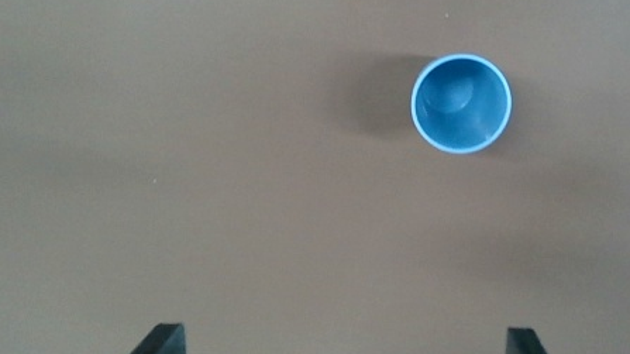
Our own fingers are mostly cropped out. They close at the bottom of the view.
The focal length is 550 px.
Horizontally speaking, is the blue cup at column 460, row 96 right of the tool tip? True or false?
True.
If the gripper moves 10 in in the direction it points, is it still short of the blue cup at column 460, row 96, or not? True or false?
True.
